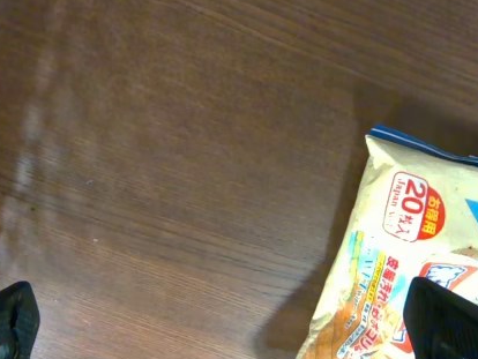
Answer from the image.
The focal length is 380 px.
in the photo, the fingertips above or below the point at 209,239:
below
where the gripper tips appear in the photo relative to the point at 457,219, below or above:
below
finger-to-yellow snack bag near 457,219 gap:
0.179 m
